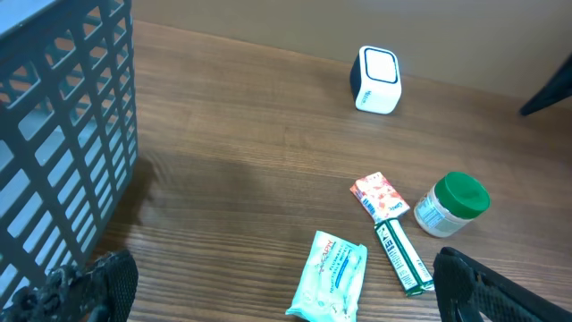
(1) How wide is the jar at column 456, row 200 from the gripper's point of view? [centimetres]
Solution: 6.5 cm.
